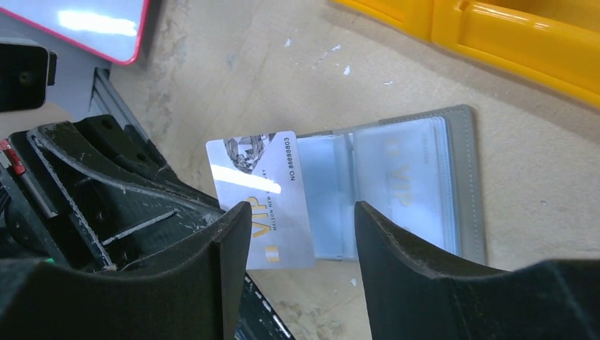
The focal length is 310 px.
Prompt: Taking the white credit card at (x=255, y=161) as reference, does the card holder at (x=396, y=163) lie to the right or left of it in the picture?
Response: right

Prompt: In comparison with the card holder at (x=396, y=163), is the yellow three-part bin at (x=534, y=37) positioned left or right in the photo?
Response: right

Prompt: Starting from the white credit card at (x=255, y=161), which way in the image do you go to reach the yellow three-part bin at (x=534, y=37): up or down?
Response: up

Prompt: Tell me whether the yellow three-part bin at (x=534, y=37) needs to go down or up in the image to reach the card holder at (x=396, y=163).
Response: down

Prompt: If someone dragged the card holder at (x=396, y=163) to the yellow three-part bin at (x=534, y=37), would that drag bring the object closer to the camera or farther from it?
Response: closer

